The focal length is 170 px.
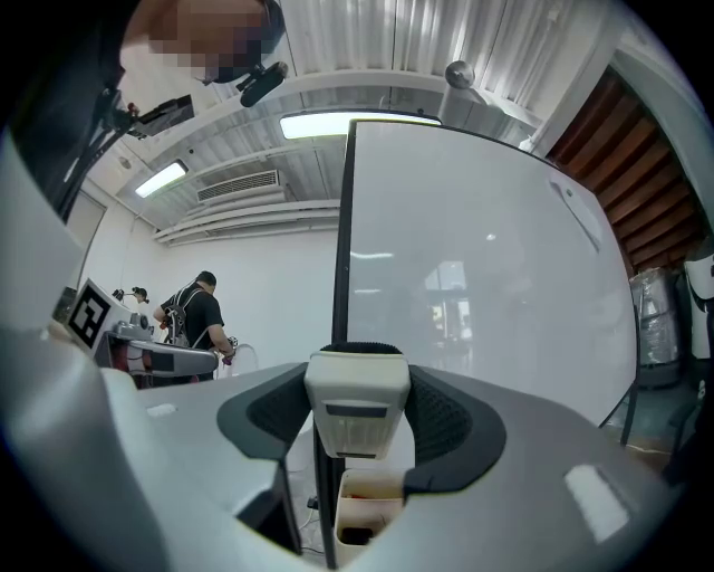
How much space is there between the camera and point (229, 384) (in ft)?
0.166

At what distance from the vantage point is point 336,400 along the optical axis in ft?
0.250

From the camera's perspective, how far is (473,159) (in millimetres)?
314

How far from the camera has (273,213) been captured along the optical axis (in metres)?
2.083

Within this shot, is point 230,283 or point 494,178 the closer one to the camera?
point 494,178

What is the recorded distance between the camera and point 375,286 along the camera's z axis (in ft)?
0.757

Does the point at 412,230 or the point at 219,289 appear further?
the point at 219,289

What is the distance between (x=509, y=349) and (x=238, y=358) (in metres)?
2.216

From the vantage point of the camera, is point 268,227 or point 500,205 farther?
point 268,227

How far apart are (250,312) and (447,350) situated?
8.206 feet

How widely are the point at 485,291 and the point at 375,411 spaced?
9.70 inches

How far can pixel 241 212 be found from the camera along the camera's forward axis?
77.42 inches

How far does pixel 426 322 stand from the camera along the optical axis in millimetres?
216

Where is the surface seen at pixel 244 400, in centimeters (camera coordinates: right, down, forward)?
(-3.9, 4.0, 4.4)

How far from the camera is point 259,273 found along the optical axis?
2259 millimetres

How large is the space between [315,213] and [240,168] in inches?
46.25

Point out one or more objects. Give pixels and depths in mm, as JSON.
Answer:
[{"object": "whiteboard", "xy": [479, 279], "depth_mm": 231}, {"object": "eraser", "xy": [358, 391], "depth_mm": 75}]

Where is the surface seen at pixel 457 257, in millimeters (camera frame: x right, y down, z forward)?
(156, -41, 241)
